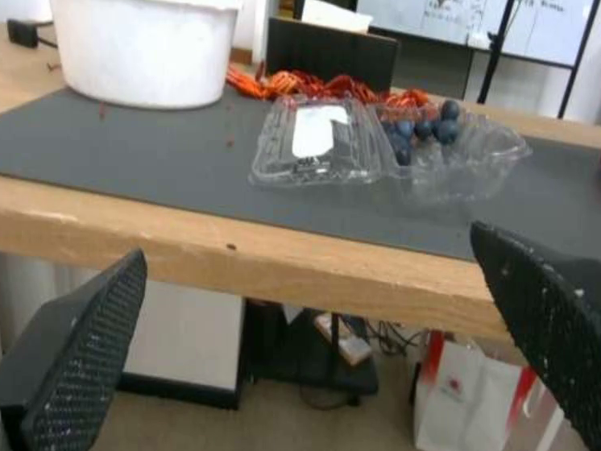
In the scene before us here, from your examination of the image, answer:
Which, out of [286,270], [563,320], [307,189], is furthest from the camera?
[307,189]

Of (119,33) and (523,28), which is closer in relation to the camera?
(119,33)

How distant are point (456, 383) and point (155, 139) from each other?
3.232ft

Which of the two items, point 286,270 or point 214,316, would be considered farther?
point 214,316

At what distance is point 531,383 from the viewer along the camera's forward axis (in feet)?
3.507

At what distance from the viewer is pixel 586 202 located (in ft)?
1.314

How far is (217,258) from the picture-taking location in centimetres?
22.6

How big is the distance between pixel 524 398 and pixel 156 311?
0.990 m

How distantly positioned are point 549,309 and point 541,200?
33.8 cm

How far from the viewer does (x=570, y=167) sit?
510 millimetres

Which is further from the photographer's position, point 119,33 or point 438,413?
point 438,413

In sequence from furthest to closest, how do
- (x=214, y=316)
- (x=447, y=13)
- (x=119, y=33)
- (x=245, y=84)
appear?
(x=447, y=13), (x=214, y=316), (x=245, y=84), (x=119, y=33)

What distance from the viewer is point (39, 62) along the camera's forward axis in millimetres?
506

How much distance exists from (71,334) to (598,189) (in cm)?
52.7

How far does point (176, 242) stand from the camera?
22.3cm

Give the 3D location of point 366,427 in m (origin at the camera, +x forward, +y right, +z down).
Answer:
(1.189, 0.196, 0.451)

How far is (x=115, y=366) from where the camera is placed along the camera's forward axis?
9.2cm

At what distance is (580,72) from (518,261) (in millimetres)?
3238

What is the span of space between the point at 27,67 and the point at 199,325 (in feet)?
2.250

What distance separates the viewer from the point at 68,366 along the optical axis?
71mm

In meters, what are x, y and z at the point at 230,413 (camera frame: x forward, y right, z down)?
(1.127, -0.203, 0.409)

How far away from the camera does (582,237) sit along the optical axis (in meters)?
0.325

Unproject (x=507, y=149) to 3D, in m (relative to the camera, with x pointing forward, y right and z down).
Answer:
(0.347, 0.178, -0.049)
